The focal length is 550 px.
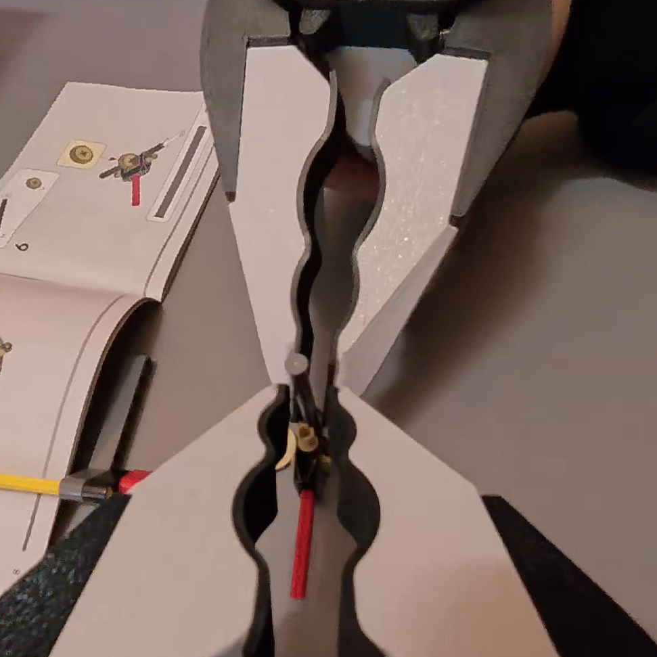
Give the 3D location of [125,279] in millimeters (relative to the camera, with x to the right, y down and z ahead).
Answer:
(-86, -18, 238)

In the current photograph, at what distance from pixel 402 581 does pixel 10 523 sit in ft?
0.50

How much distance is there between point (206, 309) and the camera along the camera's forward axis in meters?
0.23

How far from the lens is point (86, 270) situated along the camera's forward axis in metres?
0.24

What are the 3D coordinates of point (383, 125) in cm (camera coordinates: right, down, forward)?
(1.4, -5.1, 16.1)

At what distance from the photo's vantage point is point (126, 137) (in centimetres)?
30.1

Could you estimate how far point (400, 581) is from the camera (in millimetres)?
74

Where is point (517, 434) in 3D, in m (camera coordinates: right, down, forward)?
(0.067, 0.039, 0.192)

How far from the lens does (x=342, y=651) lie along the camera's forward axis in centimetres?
7.1

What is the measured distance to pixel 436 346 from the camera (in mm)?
218

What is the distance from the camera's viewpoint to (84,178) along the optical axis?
0.926 ft

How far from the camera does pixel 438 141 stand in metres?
0.16

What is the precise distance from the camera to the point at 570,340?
0.22m
